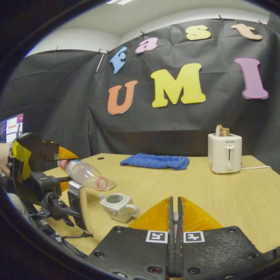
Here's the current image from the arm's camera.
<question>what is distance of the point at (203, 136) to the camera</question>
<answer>about 24.2 inches</answer>
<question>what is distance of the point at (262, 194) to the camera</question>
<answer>about 6.9 inches</answer>
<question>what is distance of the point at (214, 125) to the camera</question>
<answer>about 22.3 inches</answer>
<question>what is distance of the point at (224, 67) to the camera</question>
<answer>about 18.4 inches</answer>
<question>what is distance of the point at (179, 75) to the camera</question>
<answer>about 26.1 inches</answer>
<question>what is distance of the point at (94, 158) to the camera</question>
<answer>about 36.2 inches</answer>
